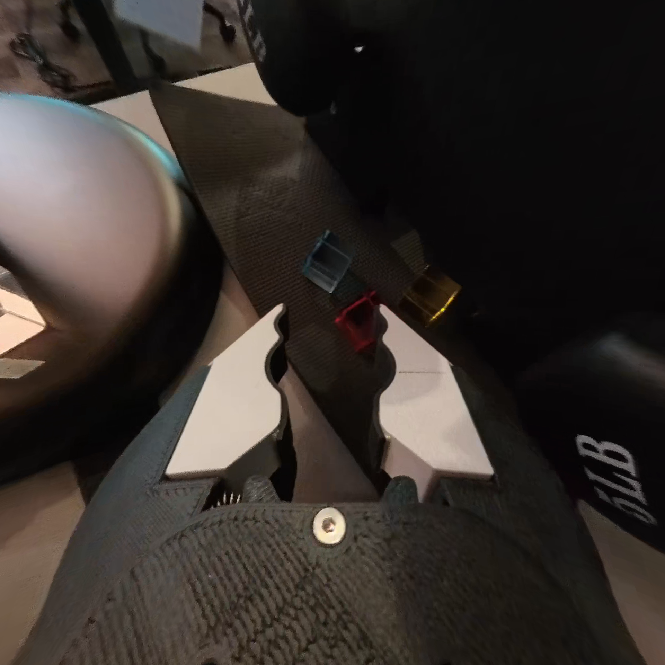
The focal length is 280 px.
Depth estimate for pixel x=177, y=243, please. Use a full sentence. The picture puts pixel x=177, y=243 at a depth of 15.9 centimeters.
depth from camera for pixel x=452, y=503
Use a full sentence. From the lens, pixel x=452, y=503 is about 5.7 centimeters away.
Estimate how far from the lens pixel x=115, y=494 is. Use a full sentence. The range from the camera to pixel x=115, y=494 is 5.9 centimeters.
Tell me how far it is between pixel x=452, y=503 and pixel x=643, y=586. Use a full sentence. The straight-line distance between pixel x=452, y=503 and pixel x=643, y=586 is 21.3 centimeters.
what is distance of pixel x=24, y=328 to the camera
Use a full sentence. In this image, the depth of pixel x=24, y=328 is roughly 13.0 centimeters.
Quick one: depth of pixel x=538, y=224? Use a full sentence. The range from the camera to pixel x=538, y=224 is 11.6 centimeters.
